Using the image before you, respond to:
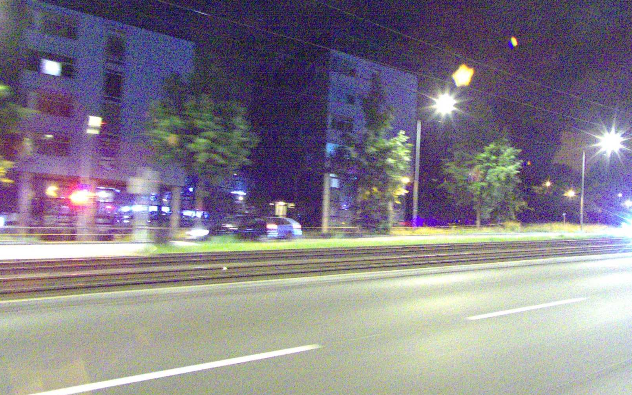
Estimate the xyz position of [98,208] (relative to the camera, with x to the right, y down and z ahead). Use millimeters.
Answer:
(-22963, 1091, 39927)

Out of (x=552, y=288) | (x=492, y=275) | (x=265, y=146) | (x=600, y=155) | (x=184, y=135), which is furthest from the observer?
(x=600, y=155)

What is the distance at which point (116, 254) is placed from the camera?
1253 centimetres

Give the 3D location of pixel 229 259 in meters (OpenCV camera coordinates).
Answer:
(-2.62, 1.80, 11.52)

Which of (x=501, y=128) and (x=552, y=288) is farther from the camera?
(x=501, y=128)

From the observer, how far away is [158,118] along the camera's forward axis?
2440 cm

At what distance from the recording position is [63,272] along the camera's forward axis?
7.71 meters

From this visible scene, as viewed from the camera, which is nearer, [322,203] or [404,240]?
[404,240]

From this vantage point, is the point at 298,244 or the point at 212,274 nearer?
the point at 212,274

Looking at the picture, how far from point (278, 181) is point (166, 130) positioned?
34121mm

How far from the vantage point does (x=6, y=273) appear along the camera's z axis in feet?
27.2

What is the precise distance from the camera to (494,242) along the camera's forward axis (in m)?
18.9

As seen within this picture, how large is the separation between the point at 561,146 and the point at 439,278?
74.3m

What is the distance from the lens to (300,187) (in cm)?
5233

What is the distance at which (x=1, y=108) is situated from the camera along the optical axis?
893 inches

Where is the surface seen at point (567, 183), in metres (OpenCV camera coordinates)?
(43.66, -2.27, 69.11)

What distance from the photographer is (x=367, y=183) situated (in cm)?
3561

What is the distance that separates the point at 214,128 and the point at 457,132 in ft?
89.5

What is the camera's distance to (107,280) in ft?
25.9

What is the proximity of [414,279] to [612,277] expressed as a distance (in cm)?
521

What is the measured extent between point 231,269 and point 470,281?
18.0 feet

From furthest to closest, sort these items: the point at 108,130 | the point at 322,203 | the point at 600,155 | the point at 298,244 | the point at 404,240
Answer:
the point at 600,155 → the point at 322,203 → the point at 108,130 → the point at 404,240 → the point at 298,244

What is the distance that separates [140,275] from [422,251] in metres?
10.5
